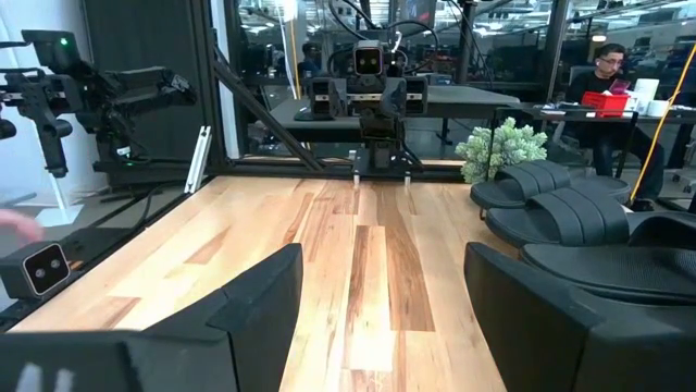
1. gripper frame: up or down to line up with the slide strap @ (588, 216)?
You'd move down.
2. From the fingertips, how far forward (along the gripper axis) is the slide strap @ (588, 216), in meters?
0.242m more.
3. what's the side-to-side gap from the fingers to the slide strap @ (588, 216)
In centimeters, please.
23.5cm to the right or so.
